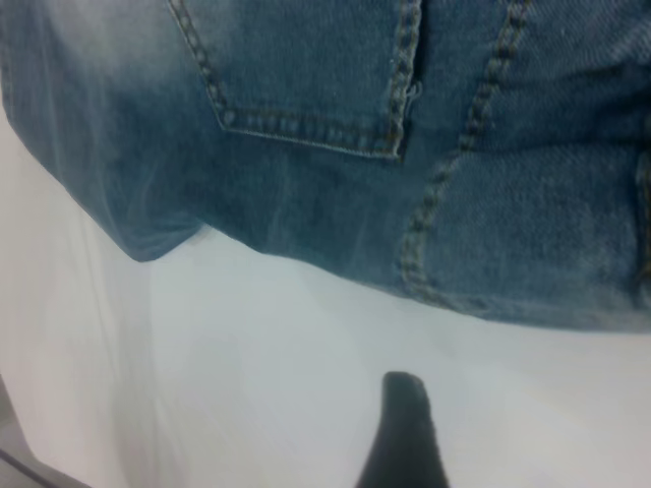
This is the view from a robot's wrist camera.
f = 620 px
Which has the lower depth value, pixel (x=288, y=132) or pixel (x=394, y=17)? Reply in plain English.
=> The nearer to the camera, of pixel (x=288, y=132) and pixel (x=394, y=17), is pixel (x=394, y=17).
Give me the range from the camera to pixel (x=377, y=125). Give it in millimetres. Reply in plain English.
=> As far as I can tell, pixel (x=377, y=125) is 225 mm from the camera.
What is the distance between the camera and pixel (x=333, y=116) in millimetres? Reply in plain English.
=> The distance between the camera and pixel (x=333, y=116) comes out to 238 mm.
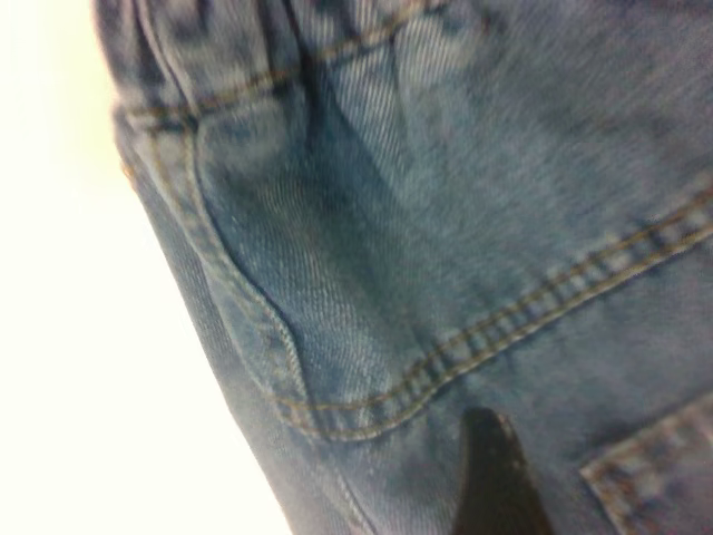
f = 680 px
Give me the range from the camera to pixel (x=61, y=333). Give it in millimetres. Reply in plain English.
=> As far as I can tell, pixel (x=61, y=333) is 232 mm from the camera.
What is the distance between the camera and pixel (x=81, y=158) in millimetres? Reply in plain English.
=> The distance between the camera and pixel (x=81, y=158) comes out to 214 mm.
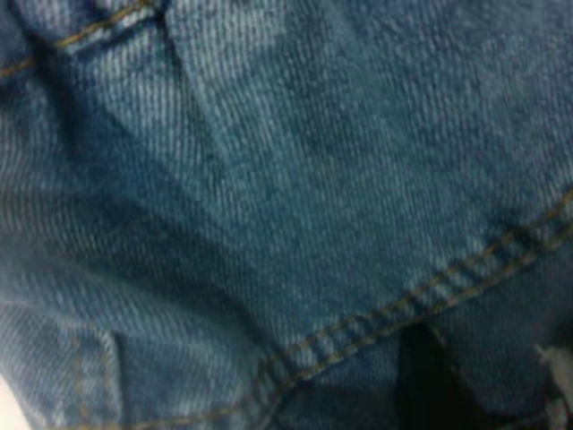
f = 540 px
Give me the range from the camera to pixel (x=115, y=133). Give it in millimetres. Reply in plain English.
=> As far as I can tell, pixel (x=115, y=133) is 118 mm from the camera.
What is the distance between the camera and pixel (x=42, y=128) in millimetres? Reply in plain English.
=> The distance between the camera and pixel (x=42, y=128) comes out to 118 mm.
